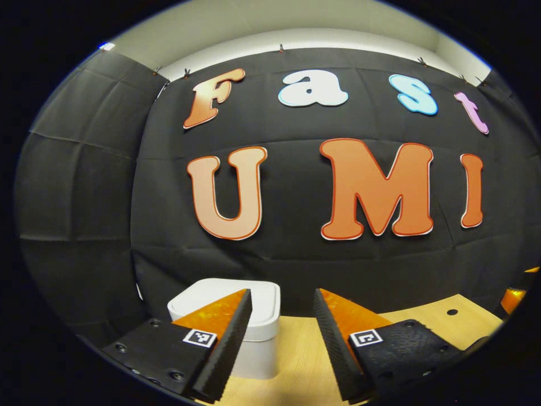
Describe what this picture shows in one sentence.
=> A two-fingered gripper with orange and black fingers reaches over a light wooden table with a white bin on it, in front of a black cloth backdrop bearing colourful letters that spell "Fast UMI".
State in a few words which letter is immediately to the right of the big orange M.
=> The letter I
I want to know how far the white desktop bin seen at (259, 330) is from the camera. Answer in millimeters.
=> 223 millimetres
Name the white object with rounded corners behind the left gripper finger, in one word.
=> Bin
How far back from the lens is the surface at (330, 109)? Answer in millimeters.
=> 487 millimetres
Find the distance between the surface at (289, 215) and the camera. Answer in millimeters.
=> 521 millimetres
